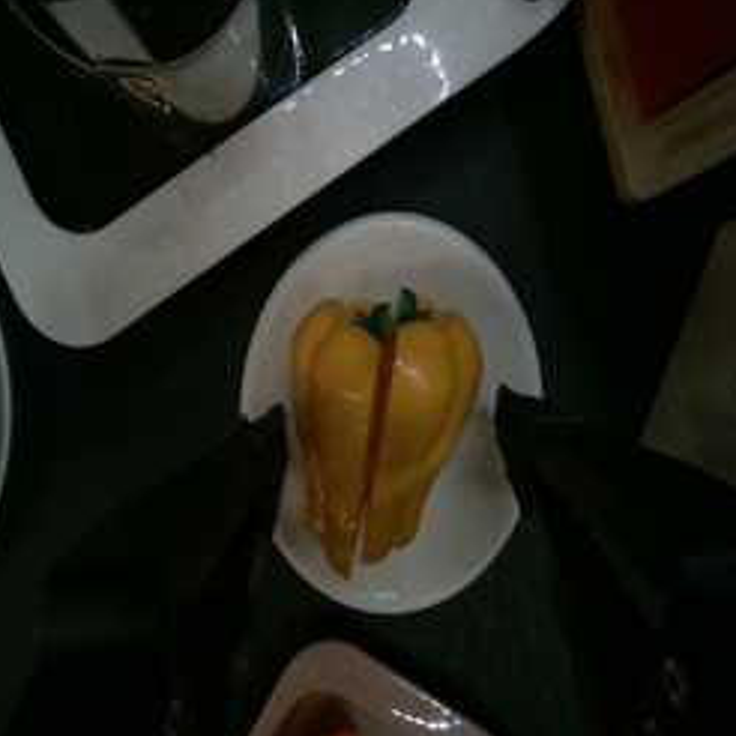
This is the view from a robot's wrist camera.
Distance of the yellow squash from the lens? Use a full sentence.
The camera is separated from the yellow squash by 11.8 centimetres.
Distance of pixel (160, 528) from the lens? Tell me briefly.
The photo places pixel (160, 528) at a depth of 8.3 centimetres.
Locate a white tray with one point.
(345, 133)
